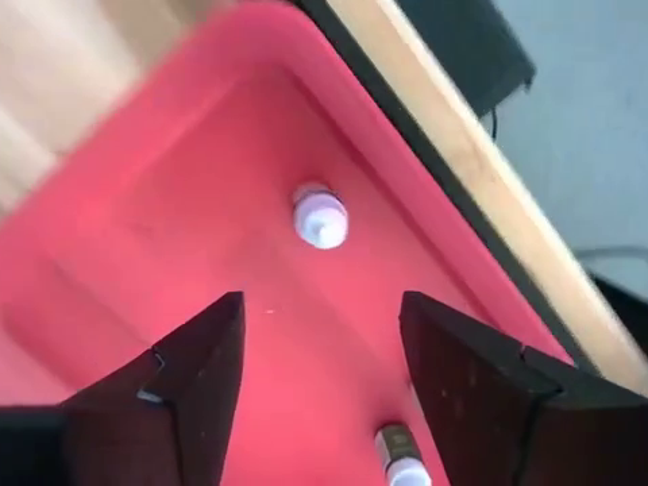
Find the depth of the point at (497, 424). Answer in m. A rough figure will do.
Around 0.07 m.
The small white-capped dropper bottle at (319, 218) — depth in m? A rough figure will do.
Around 0.14 m.
How far back from the lens is the point at (145, 33) in m? A rough figure will do.
Around 0.16 m.
distance from camera to the point at (610, 73) in m? A rough figure will do.
Around 1.07 m.
Quick one: the point at (361, 196) or the point at (411, 336), which is farther out from the camera?
The point at (361, 196).
How far from the camera would you say the point at (95, 53) is in m? A rough figure will do.
Around 0.16 m.
Give an estimate of the distance between the point at (234, 176) and the small white-capped dropper bottle at (319, 218). Answer in m. A rough figure will do.
Around 0.05 m.
How much distance separates the camera from the point at (234, 176) in m? A rough figure will do.
Around 0.18 m.
